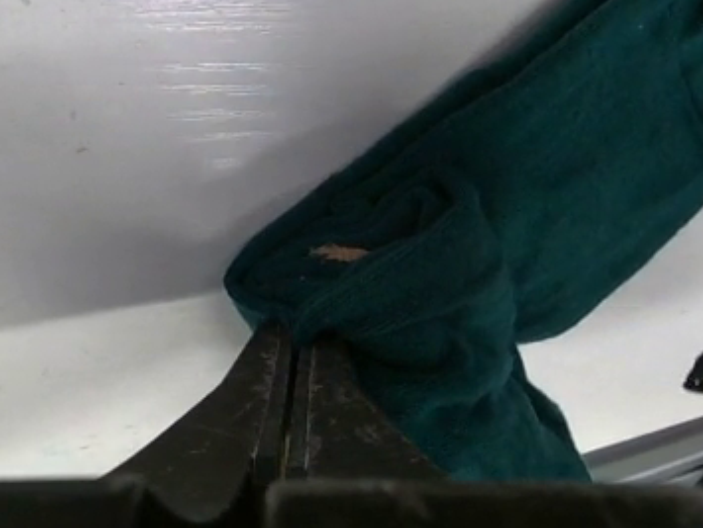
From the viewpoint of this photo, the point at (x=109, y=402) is 16.5 cm away.
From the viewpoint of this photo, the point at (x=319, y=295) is 13.4 cm away.
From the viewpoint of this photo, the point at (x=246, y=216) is 14.5 cm away.
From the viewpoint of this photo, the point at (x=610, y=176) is 16.4 cm away.
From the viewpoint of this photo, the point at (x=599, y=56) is 14.1 cm away.
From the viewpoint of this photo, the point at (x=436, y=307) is 13.9 cm away.
